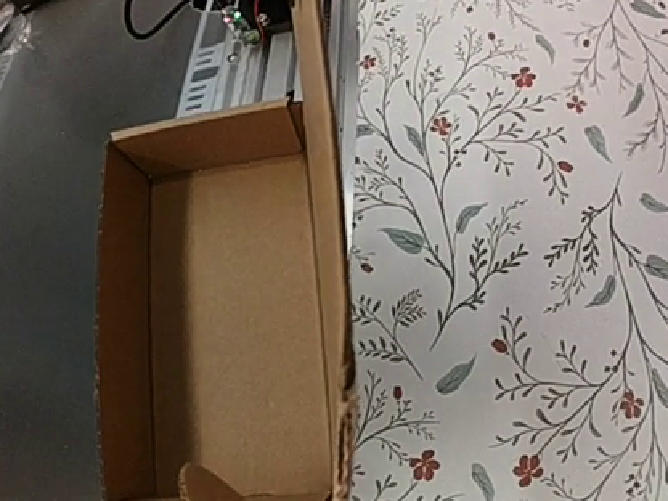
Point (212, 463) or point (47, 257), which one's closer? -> point (212, 463)
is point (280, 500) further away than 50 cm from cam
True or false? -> false
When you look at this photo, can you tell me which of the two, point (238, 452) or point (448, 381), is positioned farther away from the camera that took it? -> point (448, 381)
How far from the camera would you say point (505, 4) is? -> 42.3 cm
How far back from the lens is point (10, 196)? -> 53.5 cm
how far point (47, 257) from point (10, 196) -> 12.2 cm
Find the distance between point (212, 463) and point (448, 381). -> 15.6 cm
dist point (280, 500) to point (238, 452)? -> 3.4 cm
